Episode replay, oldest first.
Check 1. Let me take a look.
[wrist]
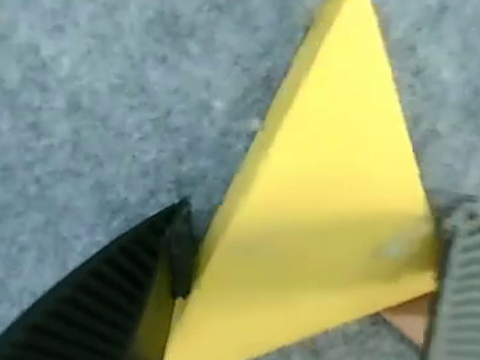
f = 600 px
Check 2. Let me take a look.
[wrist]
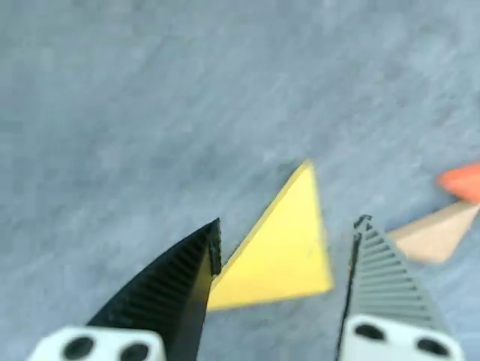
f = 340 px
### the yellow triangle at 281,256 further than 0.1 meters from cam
Yes

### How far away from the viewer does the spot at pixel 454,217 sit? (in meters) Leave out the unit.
0.148

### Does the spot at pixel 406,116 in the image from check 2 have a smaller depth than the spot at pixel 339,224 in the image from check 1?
No

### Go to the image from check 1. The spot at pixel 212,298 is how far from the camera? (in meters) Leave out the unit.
0.122

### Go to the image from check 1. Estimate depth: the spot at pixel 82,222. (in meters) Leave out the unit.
0.113

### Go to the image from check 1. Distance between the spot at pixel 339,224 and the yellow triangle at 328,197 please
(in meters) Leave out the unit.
0.007

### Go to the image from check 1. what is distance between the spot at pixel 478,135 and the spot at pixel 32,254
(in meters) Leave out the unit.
0.088

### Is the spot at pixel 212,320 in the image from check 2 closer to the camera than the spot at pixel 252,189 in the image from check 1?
No

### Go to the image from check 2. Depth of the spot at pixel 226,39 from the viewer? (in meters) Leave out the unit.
0.124

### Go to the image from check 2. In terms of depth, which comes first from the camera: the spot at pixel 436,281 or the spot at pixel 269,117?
spot at pixel 269,117

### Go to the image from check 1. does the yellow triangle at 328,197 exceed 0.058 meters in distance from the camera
Yes

